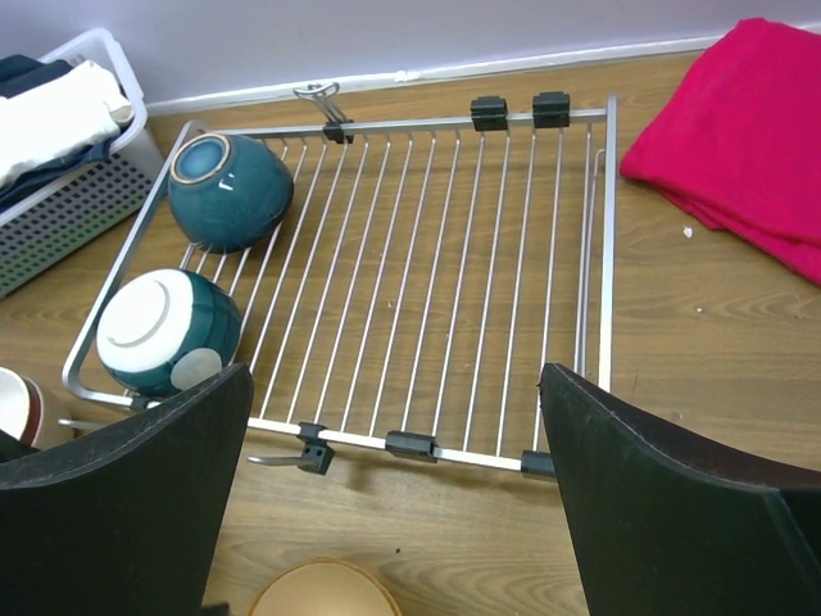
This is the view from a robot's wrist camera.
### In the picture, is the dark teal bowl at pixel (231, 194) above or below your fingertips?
Above.

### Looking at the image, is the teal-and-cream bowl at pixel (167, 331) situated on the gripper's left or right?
Left.

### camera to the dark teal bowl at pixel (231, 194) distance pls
44.8 cm.

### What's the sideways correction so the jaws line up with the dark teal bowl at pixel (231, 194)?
15.5 cm left.

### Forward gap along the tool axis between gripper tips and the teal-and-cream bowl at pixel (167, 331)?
15.7 cm.

